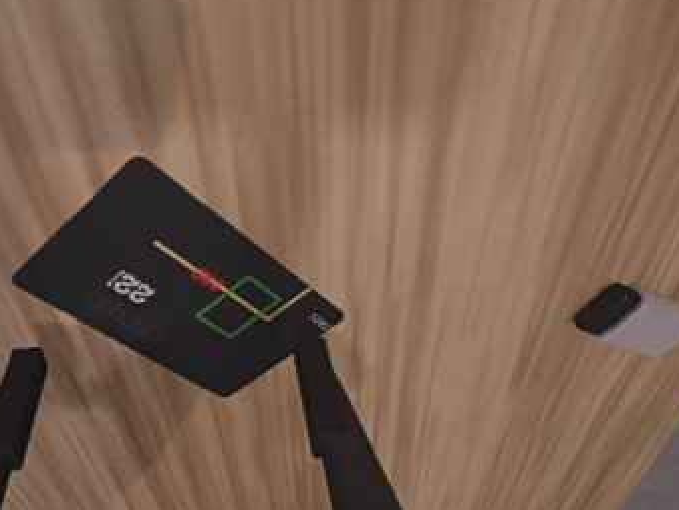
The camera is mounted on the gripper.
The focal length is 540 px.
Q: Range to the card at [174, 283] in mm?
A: I'd estimate 147 mm.
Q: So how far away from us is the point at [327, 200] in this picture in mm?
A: The camera is 144 mm from the point at [327, 200].
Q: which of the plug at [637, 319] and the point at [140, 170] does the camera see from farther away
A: The plug at [637, 319] is the farther one.
